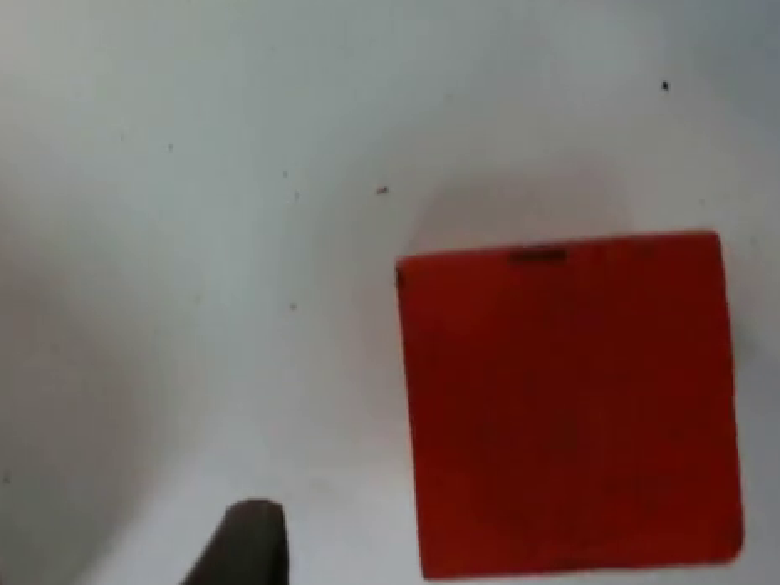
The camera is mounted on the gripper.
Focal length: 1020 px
Question: How far back from the lens is the red cube? Tell me briefly.
Answer: The red cube lies at roughly 15.8 cm from the camera.

Question: What's the grasp width for the red cube? Tell me briefly.
Answer: A grasp on the red cube requires a jaw opening of about 5.0 cm.

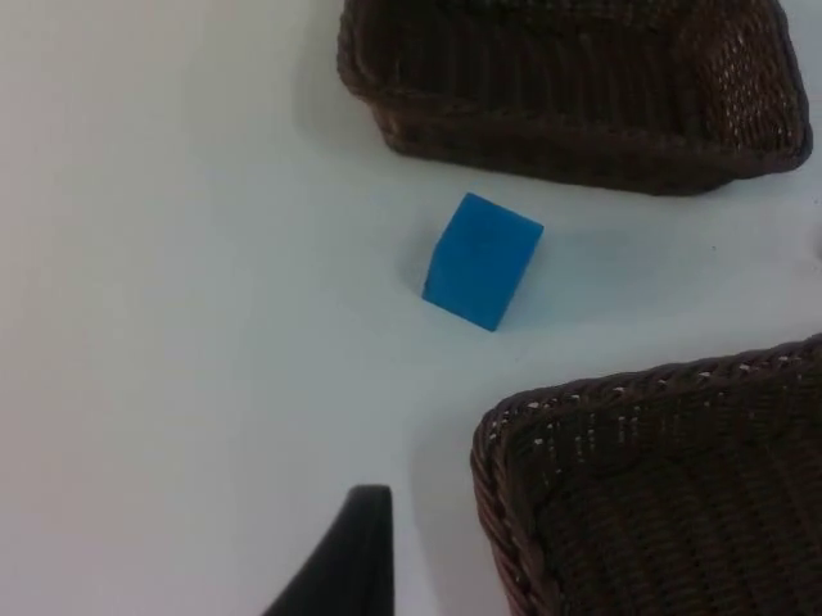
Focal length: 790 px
Question: How far back from the lens is the blue cube? Tell me briefly.
Answer: The blue cube lies at roughly 42.6 cm from the camera.

Question: What's the grasp width for the blue cube? Tell me briefly.
Answer: A grasp on the blue cube requires a jaw opening of about 4.9 cm.

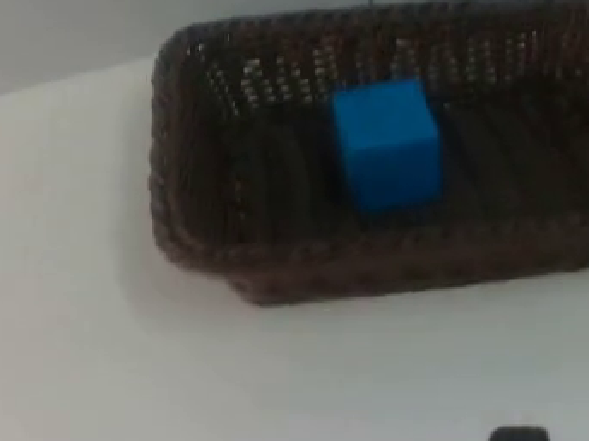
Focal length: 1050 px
Question: How far back from the lens is the blue cube? Tell me briefly.
Answer: The blue cube lies at roughly 55.3 cm from the camera.

